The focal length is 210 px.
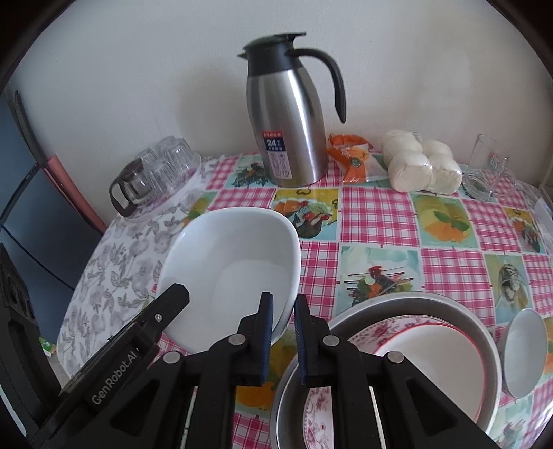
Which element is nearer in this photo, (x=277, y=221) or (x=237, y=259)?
(x=277, y=221)

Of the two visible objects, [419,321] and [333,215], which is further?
[333,215]

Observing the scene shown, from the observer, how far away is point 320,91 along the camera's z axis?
36.1cm

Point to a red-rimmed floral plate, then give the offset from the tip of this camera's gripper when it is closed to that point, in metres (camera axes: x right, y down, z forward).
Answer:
(408, 333), offset (0.092, 0.029, -0.004)

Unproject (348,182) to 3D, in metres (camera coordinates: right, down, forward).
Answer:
(0.118, -0.107, 0.347)

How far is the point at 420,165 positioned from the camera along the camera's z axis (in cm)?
26.9

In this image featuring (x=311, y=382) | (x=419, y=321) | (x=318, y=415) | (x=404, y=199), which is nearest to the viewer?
(x=311, y=382)

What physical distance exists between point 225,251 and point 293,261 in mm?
81

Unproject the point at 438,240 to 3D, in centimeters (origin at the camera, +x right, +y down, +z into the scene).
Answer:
(23.7, -0.4, 25.7)

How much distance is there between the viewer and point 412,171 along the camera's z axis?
11.12 inches

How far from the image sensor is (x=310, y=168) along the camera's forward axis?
36.0 centimetres

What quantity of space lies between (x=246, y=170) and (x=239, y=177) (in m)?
0.025

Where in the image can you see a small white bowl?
[525, 355]

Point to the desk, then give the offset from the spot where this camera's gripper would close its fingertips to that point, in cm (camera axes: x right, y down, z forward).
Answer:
[376, 214], offset (14.9, -8.2, 17.9)

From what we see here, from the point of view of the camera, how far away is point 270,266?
177 millimetres

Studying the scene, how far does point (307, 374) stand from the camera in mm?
65

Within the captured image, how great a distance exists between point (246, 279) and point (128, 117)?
712mm

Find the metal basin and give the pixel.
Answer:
(459, 321)

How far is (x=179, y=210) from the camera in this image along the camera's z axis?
16.75 inches

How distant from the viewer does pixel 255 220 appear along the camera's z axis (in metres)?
0.156

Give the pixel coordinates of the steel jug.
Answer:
(288, 127)

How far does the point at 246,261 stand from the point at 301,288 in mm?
108
